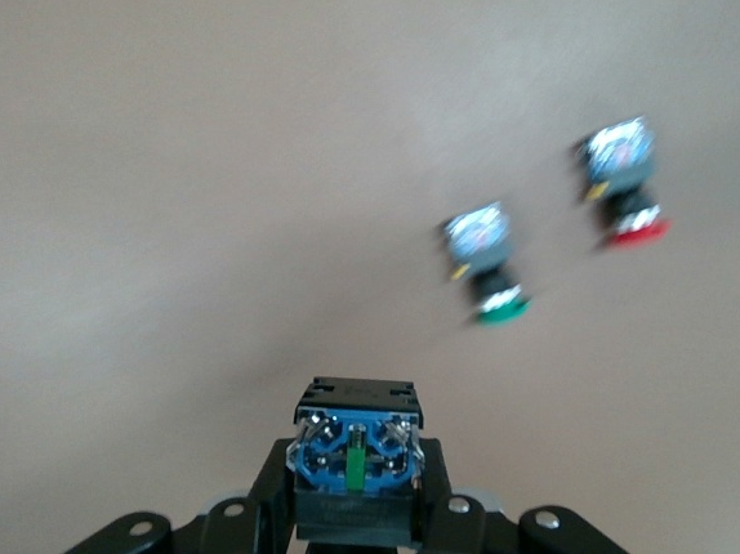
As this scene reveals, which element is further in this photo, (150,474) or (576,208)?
(150,474)

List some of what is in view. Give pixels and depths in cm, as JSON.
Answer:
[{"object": "red button", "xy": [627, 184], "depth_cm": 31.8}]

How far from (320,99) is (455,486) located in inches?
12.30

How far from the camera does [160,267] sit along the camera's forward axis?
37.7 centimetres

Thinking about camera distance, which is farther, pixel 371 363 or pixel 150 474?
pixel 150 474

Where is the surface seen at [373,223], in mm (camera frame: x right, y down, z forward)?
(3, -38, 361)

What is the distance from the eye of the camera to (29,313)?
1.278 ft

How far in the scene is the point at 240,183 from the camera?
362 millimetres

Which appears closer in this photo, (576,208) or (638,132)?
(638,132)

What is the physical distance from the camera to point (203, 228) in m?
0.369

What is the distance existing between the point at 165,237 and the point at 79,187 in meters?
0.071

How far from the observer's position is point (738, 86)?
32.8cm

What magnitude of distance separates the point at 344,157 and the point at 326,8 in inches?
3.88

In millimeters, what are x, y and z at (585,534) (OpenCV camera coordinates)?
(45, 54, 101)

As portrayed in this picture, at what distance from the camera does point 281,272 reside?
37.2 centimetres

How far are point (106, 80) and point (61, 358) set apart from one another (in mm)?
213

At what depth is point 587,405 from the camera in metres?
0.375

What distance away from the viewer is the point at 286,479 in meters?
0.138
